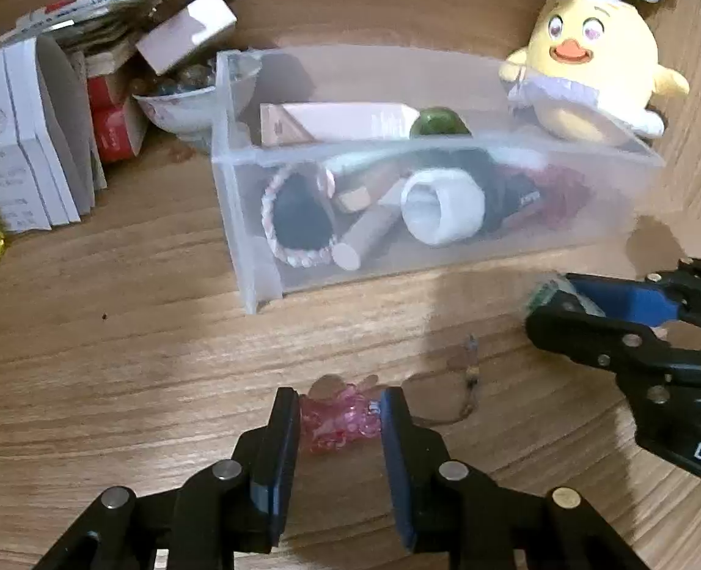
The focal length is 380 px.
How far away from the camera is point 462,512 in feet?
0.201

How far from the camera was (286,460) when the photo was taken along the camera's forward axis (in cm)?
8.2

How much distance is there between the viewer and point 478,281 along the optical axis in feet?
0.611

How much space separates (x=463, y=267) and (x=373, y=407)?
0.095 metres

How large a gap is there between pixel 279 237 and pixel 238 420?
71 millimetres

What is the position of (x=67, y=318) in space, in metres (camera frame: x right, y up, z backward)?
(-0.146, -0.015, -0.153)

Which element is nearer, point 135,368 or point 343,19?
point 135,368

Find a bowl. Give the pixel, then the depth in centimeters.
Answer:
[183,106], 22.7 centimeters

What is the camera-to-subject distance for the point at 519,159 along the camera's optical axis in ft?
0.464

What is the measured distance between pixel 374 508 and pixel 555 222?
171 millimetres

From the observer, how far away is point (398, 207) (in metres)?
0.148

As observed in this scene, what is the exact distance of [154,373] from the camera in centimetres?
14.0

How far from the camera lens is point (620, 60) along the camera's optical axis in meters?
0.232

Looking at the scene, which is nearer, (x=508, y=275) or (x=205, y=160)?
(x=508, y=275)

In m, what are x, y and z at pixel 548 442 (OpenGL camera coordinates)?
(0.082, -0.063, -0.128)

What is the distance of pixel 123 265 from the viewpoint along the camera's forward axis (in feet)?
0.590

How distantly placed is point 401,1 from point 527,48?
0.516 ft

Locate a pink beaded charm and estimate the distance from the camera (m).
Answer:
[336,430], 0.126 m

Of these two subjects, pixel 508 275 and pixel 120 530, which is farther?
pixel 508 275
